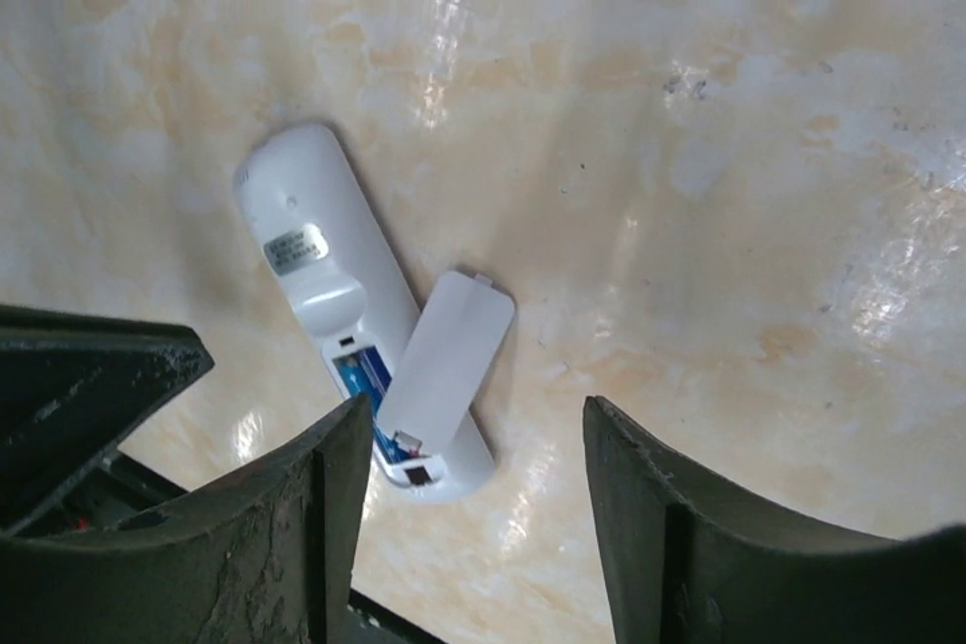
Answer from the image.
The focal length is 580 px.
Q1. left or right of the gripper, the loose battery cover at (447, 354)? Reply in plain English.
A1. Relative to my fingers, the loose battery cover at (447, 354) is on my left.

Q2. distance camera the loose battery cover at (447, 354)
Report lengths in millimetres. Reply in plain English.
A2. Looking through the camera, the loose battery cover at (447, 354) is about 196 millimeters away.

